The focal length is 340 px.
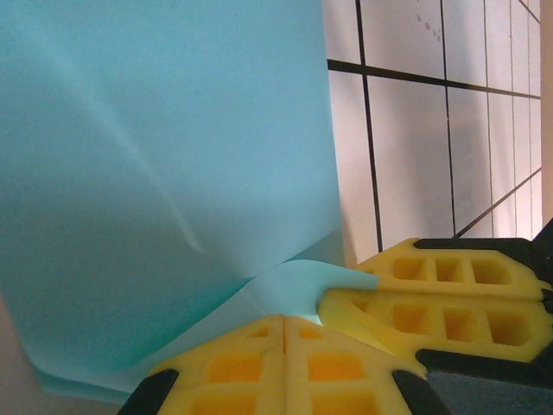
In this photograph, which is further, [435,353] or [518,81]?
[518,81]

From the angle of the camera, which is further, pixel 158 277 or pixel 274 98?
pixel 274 98

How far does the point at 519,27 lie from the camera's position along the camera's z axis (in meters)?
0.370

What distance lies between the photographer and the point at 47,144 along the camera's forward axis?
0.063 meters

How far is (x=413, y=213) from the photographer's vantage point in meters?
0.179

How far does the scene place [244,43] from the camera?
0.097m

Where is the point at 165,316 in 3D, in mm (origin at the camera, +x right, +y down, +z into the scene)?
(-26, 25, 81)

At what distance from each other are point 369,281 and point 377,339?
2.0cm

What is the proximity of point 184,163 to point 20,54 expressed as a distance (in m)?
0.037

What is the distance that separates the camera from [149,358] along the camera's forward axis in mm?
77

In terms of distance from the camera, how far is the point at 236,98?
9.5cm

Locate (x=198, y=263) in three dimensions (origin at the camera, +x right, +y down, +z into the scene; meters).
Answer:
(-0.020, 0.014, 0.087)

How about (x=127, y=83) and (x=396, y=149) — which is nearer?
(x=127, y=83)

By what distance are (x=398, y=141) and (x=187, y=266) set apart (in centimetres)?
12.4

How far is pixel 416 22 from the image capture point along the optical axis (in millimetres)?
180

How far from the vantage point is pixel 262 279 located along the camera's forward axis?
0.102m

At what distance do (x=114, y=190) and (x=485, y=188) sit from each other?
0.963 ft
